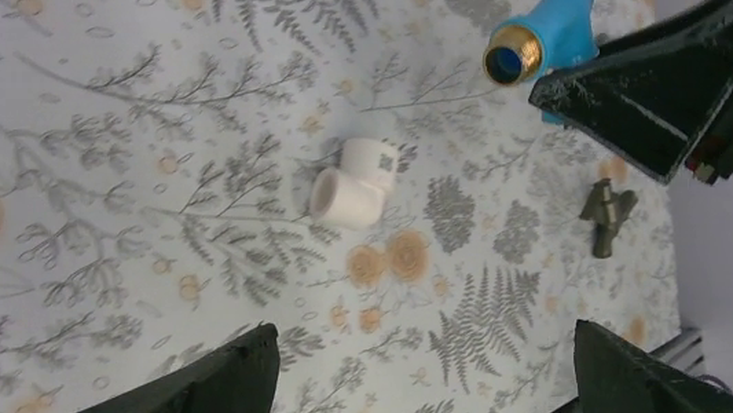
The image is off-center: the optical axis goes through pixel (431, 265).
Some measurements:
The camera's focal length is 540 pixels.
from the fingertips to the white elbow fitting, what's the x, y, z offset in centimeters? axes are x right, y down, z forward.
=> (-4.7, -6.5, 18.1)
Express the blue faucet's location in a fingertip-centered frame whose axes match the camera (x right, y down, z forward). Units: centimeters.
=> (4.7, -11.3, 7.3)
